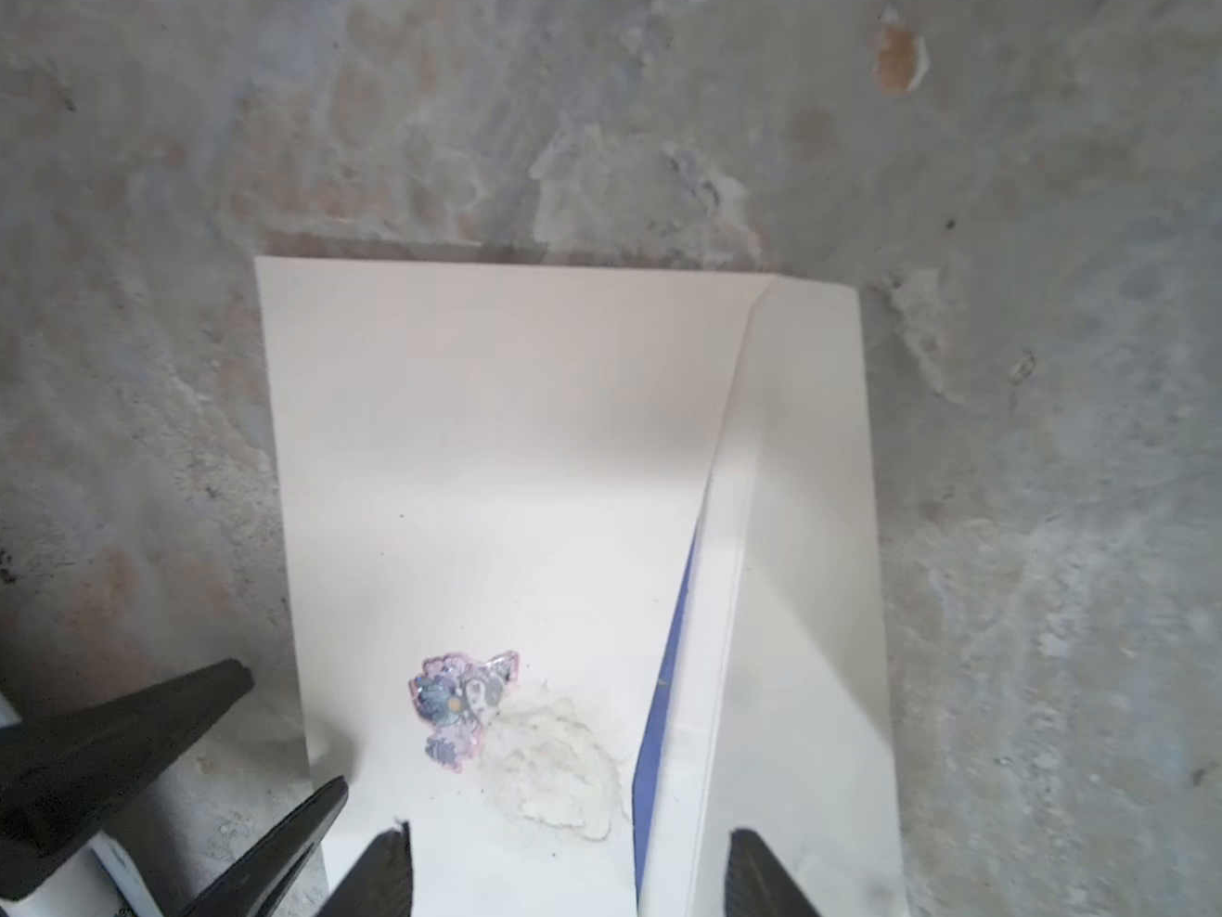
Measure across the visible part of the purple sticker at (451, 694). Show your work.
Real size ≈ 2.2 cm
Opposite edges: (417, 676), (492, 716)
Size in pixels = √((492 − 417)² + (716 − 676)²) = 85 px
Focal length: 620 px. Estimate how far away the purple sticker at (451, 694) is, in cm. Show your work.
Distance from the camera = focal length × real size / size in pixels = 620 × 2.2 / 85 = 16.0 cm
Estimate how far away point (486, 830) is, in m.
0.17
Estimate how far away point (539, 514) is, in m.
0.14
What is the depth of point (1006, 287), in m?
0.11
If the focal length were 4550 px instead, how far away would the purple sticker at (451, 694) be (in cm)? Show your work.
Distance from the camera = focal length × real size / size in pixels = 4550 × 2.2 / 85 = 117.8 cm
